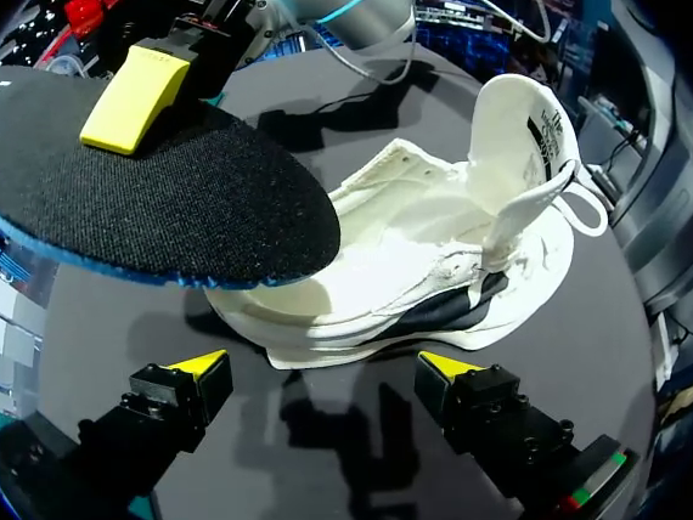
Q: Now determine: the spot at pixel column 424, row 90 or the spot at pixel column 332, row 215, which is farther from the camera?
A: The spot at pixel column 424, row 90.
Q: whats closer to the camera the spot at pixel column 415, row 222 or the spot at pixel column 412, row 85
A: The spot at pixel column 415, row 222.
Q: depth from camera for the spot at pixel column 157, row 252
Round it.
A: Around 5 centimetres.
Q: At what distance from the camera does the spot at pixel column 313, row 106 appear? Round it.
A: Around 39 centimetres.
